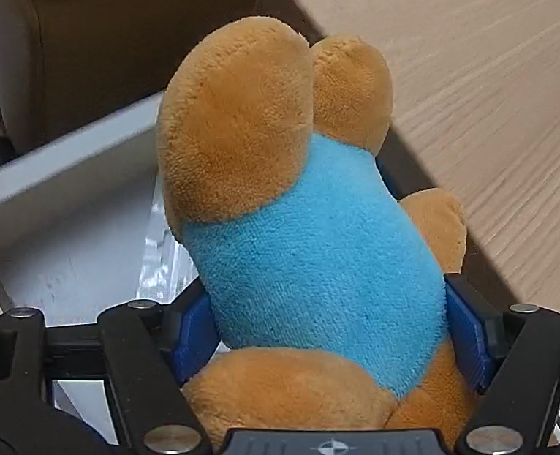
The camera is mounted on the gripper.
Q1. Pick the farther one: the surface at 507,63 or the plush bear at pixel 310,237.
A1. the surface at 507,63

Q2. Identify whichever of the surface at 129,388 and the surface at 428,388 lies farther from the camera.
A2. the surface at 428,388

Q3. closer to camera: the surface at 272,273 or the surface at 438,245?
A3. the surface at 272,273

